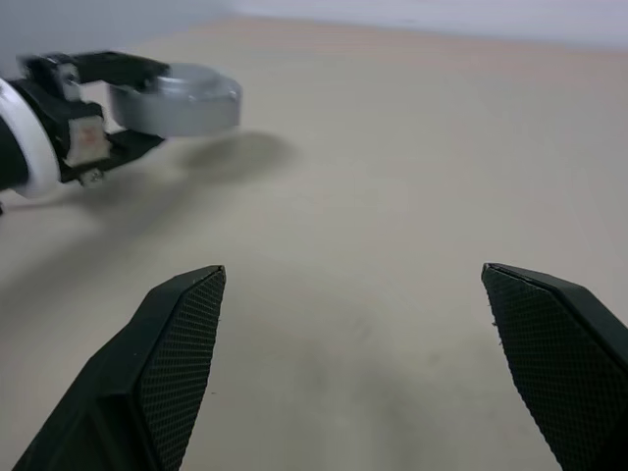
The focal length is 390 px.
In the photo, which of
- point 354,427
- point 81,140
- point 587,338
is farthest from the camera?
point 81,140

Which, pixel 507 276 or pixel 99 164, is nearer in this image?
pixel 507 276

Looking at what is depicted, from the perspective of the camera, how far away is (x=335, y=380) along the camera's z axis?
0.589ft

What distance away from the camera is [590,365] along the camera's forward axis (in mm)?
65

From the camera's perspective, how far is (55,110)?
0.689ft

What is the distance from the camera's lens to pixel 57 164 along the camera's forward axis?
222 mm

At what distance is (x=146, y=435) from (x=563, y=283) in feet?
0.270

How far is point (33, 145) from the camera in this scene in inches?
8.05

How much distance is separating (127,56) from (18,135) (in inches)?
3.27

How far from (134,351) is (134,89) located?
9.26 inches

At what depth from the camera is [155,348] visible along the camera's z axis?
0.208 feet

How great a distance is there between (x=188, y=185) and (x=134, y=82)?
85 millimetres

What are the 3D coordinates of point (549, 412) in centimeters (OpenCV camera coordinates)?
(4.7, 3.5, 7.4)

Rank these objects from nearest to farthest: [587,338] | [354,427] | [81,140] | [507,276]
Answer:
[587,338] < [507,276] < [354,427] < [81,140]

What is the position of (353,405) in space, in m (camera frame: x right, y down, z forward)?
(0.020, 0.074, 0.168)

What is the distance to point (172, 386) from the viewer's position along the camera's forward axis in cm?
6.8

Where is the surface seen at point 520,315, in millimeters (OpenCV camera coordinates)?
(47, 18, 84)

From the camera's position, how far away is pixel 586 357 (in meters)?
0.065

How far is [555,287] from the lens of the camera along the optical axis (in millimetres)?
75

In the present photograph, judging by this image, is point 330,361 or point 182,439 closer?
point 182,439

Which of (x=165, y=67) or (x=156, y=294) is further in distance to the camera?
(x=165, y=67)

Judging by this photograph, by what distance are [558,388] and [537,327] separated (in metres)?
0.012
